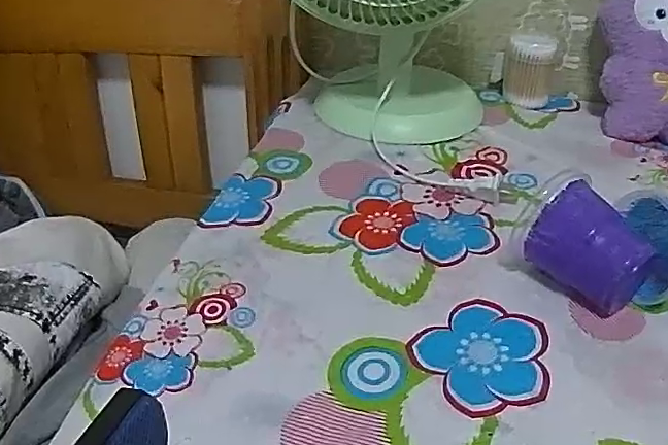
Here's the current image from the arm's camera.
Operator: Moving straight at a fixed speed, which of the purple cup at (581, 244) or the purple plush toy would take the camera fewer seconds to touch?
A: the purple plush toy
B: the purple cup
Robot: B: the purple cup
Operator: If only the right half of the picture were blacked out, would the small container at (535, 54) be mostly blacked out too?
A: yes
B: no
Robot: A: yes
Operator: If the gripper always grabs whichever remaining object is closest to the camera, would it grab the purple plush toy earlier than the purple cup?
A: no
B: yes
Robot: A: no
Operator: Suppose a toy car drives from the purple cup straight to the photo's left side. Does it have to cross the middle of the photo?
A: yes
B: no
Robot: A: yes
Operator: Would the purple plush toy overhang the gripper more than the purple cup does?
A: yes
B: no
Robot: A: yes
